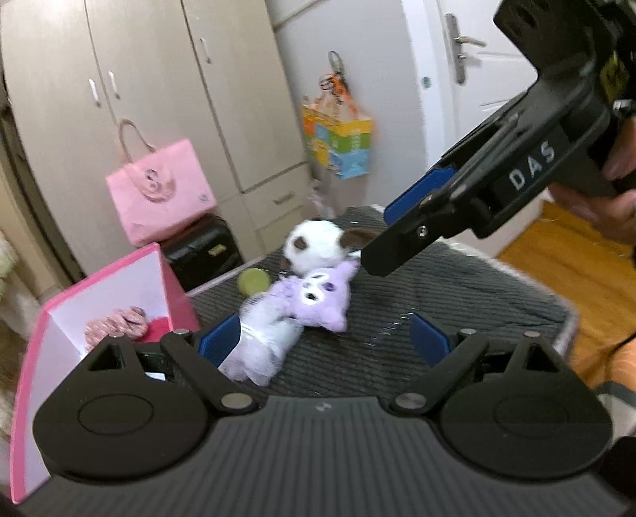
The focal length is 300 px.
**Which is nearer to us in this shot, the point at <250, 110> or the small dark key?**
This image doesn't seem to have a small dark key in it.

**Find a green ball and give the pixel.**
<253, 280>

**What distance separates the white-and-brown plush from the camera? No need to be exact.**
34 cm

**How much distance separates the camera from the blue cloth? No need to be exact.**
I can't see the blue cloth here.

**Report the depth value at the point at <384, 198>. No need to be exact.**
101 cm

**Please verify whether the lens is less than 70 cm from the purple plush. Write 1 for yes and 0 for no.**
1

